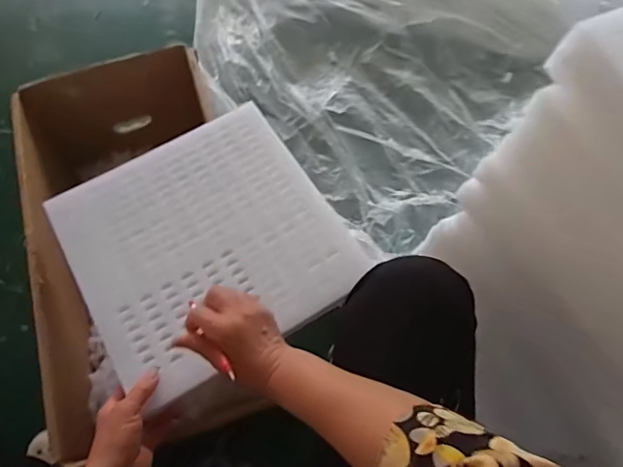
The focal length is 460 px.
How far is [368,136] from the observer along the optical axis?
1147 mm

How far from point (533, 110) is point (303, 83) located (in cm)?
86.6

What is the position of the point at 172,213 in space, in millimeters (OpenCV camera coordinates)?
(-198, -28, 644)

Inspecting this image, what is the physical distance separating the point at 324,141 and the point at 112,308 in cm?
69.8

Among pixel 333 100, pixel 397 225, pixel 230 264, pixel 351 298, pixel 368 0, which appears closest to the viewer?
pixel 351 298

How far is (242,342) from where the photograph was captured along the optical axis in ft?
1.558

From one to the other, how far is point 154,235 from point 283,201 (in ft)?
0.613

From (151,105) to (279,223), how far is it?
0.516 metres

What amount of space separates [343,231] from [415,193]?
19.73 inches

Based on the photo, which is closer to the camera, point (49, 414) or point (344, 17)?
point (49, 414)

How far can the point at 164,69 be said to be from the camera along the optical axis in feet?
3.133

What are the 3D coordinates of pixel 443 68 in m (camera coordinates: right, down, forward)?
(0.344, -0.431, 1.253)

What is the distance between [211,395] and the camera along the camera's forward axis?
2.120 ft

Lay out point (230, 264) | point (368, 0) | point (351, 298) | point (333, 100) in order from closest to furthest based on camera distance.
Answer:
point (351, 298) → point (230, 264) → point (333, 100) → point (368, 0)

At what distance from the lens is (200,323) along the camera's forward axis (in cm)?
48.4

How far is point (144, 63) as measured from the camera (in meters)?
0.925

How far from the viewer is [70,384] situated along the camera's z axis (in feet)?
2.067

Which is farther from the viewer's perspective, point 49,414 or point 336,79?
point 336,79

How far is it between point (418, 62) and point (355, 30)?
192 millimetres

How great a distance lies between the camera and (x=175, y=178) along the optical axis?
66.1cm

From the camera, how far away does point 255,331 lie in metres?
0.487

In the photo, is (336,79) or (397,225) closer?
(397,225)

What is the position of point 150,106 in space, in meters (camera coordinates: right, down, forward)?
(-0.346, -0.273, 0.971)
